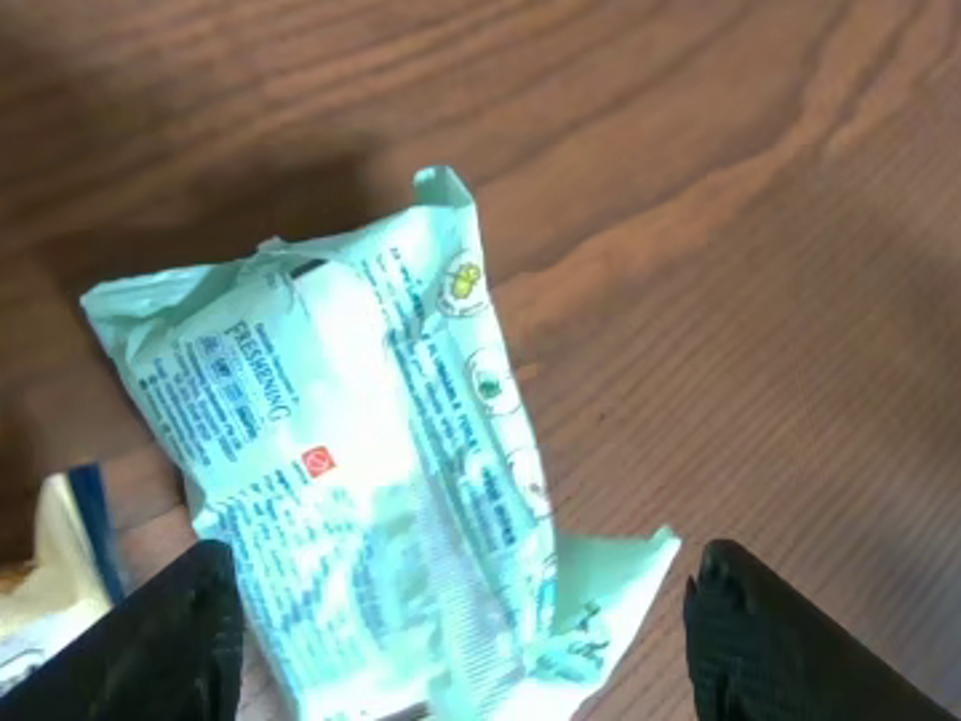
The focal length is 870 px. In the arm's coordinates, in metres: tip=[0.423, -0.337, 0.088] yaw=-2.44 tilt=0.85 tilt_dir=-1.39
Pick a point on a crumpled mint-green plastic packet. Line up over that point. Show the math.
Crumpled mint-green plastic packet: pixel (369, 457)
Spot straight below the gripper: (267, 558)
Offset right in the picture ≈ 0.015 m
Offset up in the picture ≈ 0.018 m
Picture right, in the arm's axes = (cos(yaw), sin(yaw)) = (cos(-2.44), sin(-2.44)) = (-0.764, -0.645)
Picture up, in the arm's axes = (-sin(yaw), cos(yaw)) = (0.645, -0.764)
Move = offset right * picture right + offset up * picture up = 0.015 * (-0.764, -0.645) + 0.018 * (0.645, -0.764) = (0.000, -0.023) m
Target = tip + move = (0.423, -0.337) + (0.000, -0.023) = (0.423, -0.360) m
Distance to move = sqrt(0.000^2 + (-0.023)^2) = 0.023 m
Lined up already (within 0.02 m)? 0.023 >= 0.02, so no
